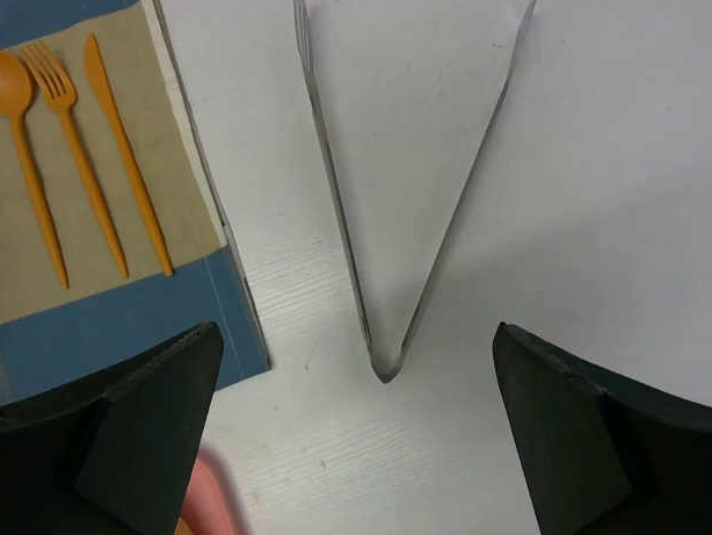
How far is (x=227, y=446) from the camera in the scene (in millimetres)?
317

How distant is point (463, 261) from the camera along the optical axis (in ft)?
1.039

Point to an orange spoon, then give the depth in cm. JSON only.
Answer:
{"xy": [16, 132], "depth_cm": 32.9}

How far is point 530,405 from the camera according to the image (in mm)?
117

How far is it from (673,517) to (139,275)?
32.7 cm

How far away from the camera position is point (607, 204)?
0.315 meters

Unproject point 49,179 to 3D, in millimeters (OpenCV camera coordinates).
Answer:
(-223, -64, 328)

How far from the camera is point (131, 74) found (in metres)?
0.329

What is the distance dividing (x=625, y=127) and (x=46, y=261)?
0.422 metres

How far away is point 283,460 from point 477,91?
0.956ft

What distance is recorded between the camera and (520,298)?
315 mm

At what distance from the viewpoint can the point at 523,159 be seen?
31.8 centimetres

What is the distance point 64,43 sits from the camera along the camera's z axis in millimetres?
332

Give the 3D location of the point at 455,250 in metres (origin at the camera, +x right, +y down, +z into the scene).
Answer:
(0.069, -0.012, 0.317)

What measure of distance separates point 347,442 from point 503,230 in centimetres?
18.2
